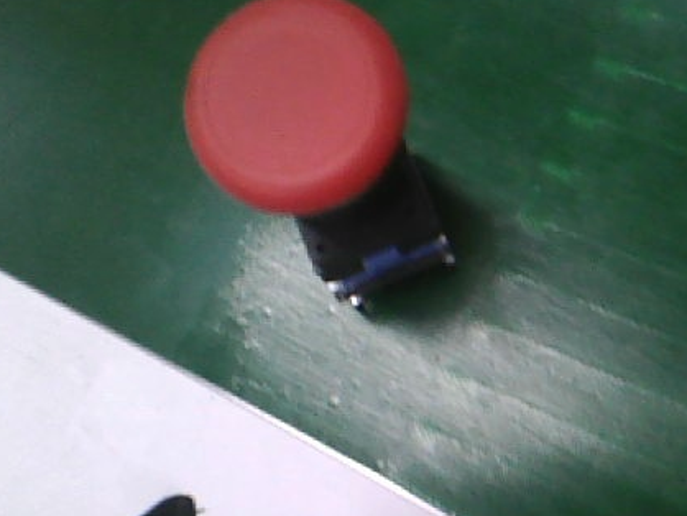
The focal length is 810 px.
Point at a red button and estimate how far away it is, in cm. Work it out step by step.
Position in the image: (296, 96)
Opposite edges: (218, 182), (377, 23)
Apparent size = √((377 − 218)² + (182 − 23)²) = 225 px
Actual size ≈ 3.8 cm
Distance = focal length × actual size ÷ apparent size = 810 × 3.8 ÷ 225 = 13.7 cm
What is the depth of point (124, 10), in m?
0.226
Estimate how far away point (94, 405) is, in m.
0.281
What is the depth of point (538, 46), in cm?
21.1
